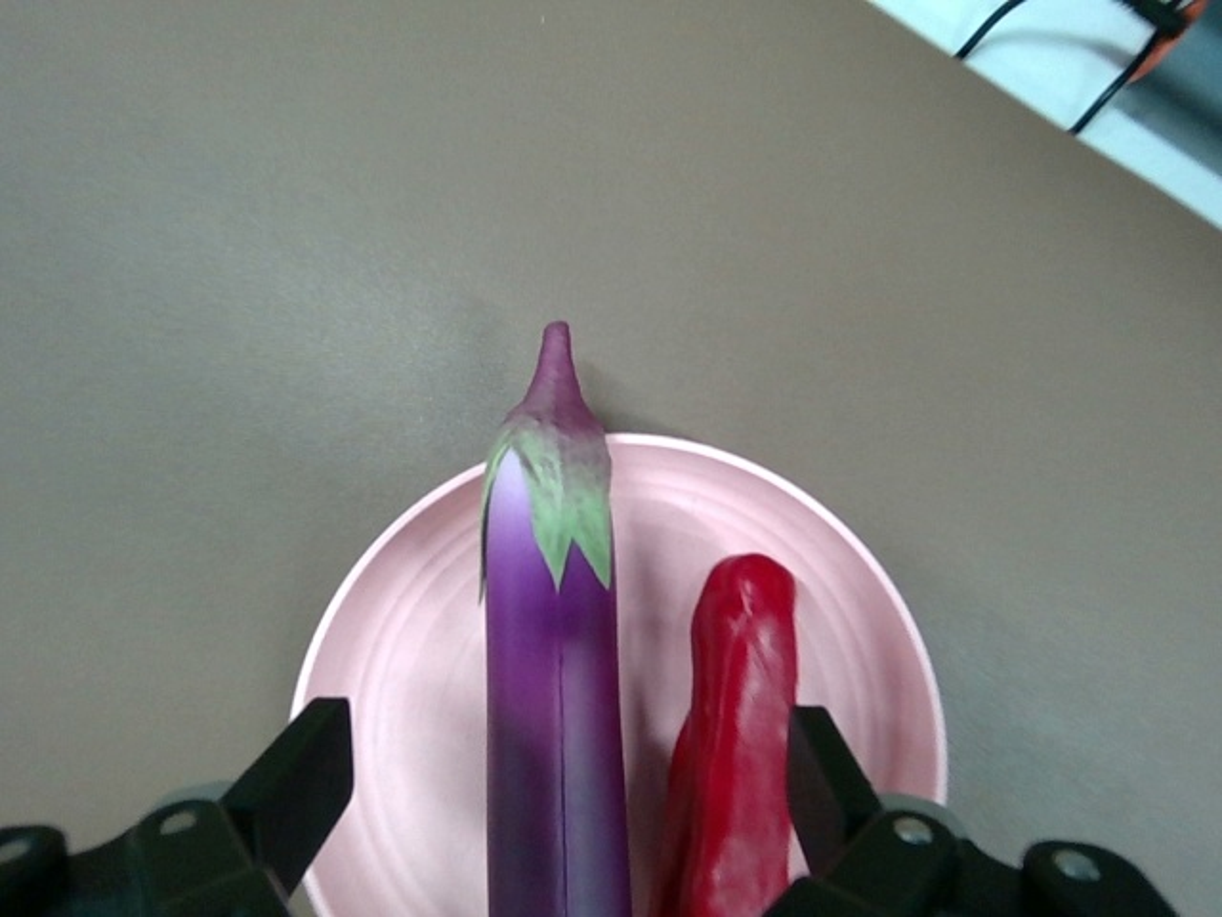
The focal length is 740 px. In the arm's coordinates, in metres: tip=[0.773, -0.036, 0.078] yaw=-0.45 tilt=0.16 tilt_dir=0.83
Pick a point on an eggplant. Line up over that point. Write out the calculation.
Eggplant: at (554, 688)
Going straight down, the gripper lands at: (572, 720)
Offset right in the image: about -0.004 m
Offset up in the image: about 0.008 m
Image right, in the arm's axes = (cos(yaw), sin(yaw)) = (cos(-0.45), sin(-0.45)) = (0.900, -0.435)
Image up, in the arm's axes = (-sin(yaw), cos(yaw)) = (0.435, 0.900)
Move = offset right * image right + offset up * image up = -0.004 * (0.900, -0.435) + 0.008 * (0.435, 0.900) = (0.000, 0.009) m
Goal = tip + move = (0.773, -0.036) + (0.000, 0.009) = (0.773, -0.027) m
Distance to move = sqrt(0.000^2 + 0.009^2) = 0.009 m
Already lined up (within 0.02 m)? 0.009 < 0.02, so yes
